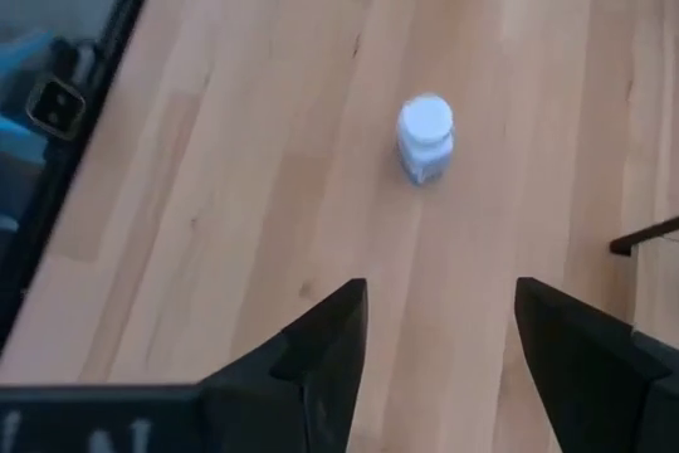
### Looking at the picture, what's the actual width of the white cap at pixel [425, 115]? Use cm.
4.0 centimeters.

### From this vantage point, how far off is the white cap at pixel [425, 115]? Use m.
0.320 meters.

